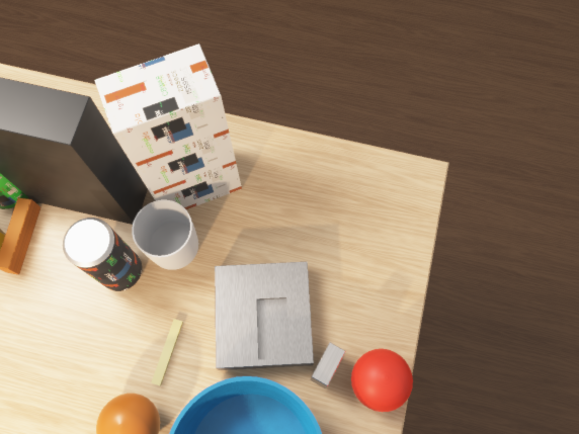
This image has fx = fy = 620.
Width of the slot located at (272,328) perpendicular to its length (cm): 3.5cm
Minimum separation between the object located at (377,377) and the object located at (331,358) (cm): 1.6cm
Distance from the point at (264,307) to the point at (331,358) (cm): 10.2cm
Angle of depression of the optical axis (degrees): 72 deg
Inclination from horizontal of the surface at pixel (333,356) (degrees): 0 deg
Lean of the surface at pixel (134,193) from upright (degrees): 0 deg
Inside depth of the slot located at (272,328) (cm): 0.8cm
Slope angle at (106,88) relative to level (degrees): 0 deg
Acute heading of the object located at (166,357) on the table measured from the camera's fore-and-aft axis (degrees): 18 deg
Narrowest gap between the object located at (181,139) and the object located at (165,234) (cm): 0.4cm
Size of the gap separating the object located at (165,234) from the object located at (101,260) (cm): 1.0cm
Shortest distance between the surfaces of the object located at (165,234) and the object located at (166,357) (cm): 6.0cm
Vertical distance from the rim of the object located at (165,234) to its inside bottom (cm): 7.1cm
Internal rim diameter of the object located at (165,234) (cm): 6.4cm
